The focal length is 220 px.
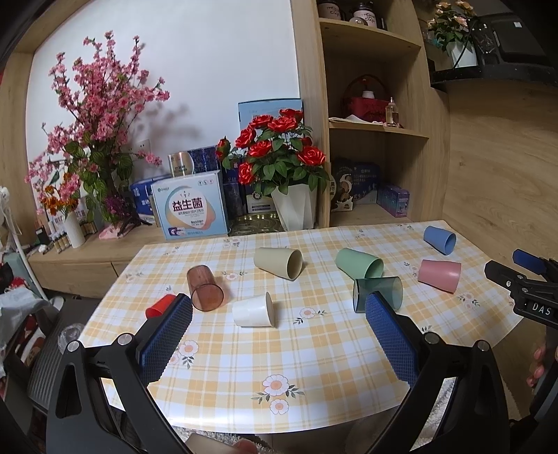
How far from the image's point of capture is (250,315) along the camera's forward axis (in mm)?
354

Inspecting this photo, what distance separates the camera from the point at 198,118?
0.86 meters

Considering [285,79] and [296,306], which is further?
[285,79]

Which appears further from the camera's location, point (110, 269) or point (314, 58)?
point (110, 269)

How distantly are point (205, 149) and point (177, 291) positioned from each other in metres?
0.56

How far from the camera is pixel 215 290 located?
411 millimetres

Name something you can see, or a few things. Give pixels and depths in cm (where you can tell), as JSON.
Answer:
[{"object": "white cup", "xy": [253, 310], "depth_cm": 35.3}, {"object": "brown cup", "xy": [204, 287], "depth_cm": 39.9}, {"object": "boxed product", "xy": [190, 210], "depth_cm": 76.0}, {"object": "pink blossom vase", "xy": [75, 229]}]

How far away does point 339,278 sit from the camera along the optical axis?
49.0cm

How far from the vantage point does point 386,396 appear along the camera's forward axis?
0.22m

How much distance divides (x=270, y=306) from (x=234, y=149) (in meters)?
0.57

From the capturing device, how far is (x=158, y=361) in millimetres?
69

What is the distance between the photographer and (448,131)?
0.58 metres

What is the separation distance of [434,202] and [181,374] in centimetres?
97.9

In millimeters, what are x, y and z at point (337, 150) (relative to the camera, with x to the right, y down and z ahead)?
(285, -389, 946)

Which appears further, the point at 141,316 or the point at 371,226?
the point at 371,226

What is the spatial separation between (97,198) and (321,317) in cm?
114.3

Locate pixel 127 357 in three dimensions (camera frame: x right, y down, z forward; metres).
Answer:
(-0.057, 0.047, 0.056)

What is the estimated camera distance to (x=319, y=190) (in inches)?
27.75
